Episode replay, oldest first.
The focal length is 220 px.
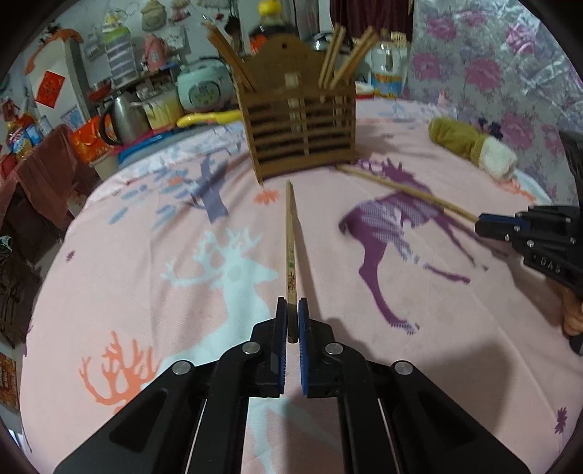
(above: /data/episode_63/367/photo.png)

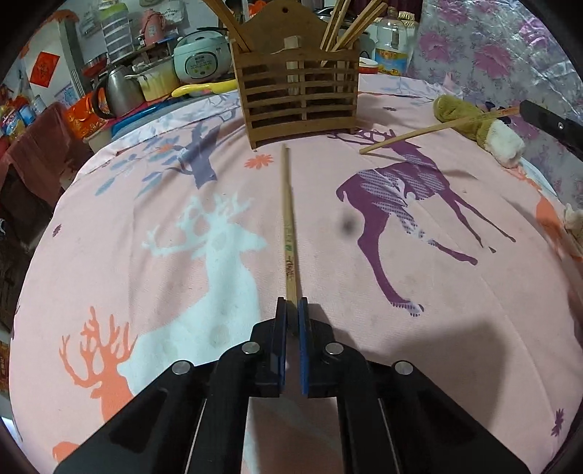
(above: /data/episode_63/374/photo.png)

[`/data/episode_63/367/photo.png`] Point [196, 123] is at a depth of 0.583m.
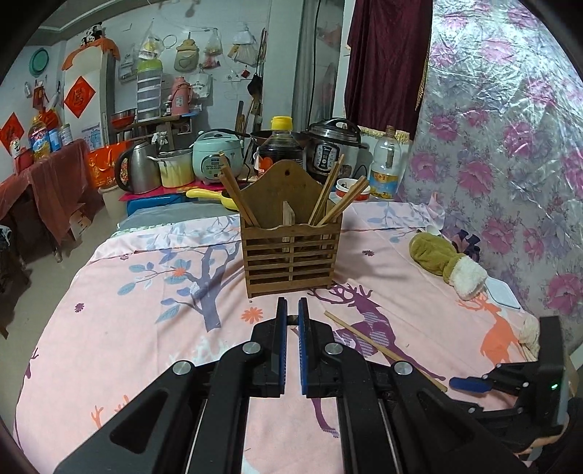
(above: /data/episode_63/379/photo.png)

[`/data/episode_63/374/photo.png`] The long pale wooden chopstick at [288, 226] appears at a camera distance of 0.164m.
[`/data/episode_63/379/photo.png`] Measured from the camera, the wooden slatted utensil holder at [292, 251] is 0.323m away.
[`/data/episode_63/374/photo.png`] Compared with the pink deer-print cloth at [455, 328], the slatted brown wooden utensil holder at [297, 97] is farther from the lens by 0.103m.
